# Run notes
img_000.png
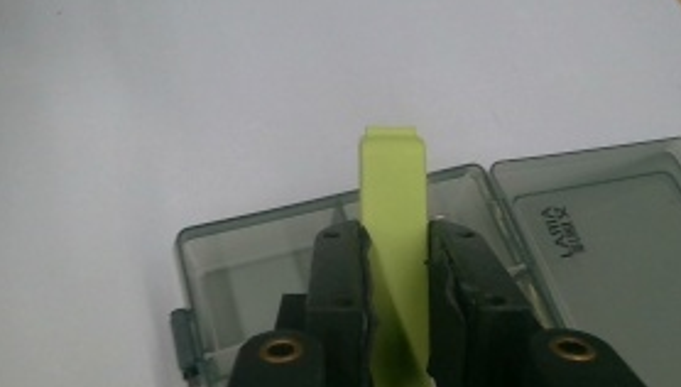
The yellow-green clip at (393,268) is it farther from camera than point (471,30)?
no

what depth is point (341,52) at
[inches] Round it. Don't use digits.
twelve inches

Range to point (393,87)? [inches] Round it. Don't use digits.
twelve inches

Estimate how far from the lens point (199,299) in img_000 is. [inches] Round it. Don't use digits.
eight inches

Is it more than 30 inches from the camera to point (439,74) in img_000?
no

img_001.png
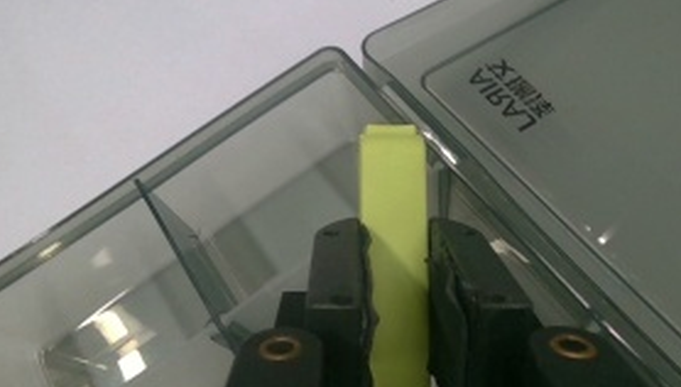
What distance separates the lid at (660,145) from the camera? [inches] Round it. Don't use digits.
six inches

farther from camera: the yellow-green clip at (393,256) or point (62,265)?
point (62,265)

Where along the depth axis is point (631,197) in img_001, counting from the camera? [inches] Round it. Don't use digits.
six inches

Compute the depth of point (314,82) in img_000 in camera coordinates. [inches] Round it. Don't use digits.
twelve inches

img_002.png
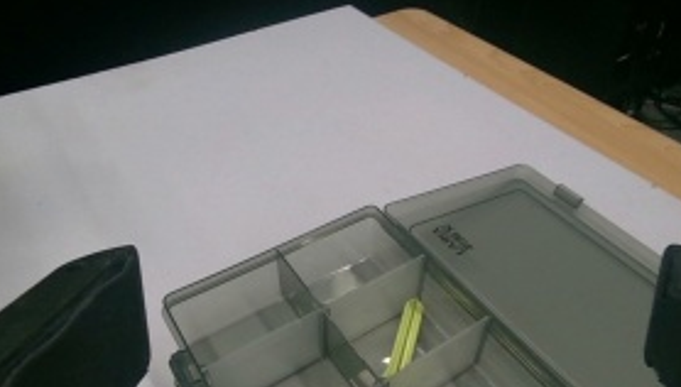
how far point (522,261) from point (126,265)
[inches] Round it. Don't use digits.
eleven inches

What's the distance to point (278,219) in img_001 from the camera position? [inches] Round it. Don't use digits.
seven inches

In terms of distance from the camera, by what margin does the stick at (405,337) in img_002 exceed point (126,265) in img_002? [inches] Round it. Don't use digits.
eight inches

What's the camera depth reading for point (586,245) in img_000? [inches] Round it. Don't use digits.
ten inches

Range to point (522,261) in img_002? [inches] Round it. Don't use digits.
thirteen inches

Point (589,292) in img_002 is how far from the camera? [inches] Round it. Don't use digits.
twelve inches

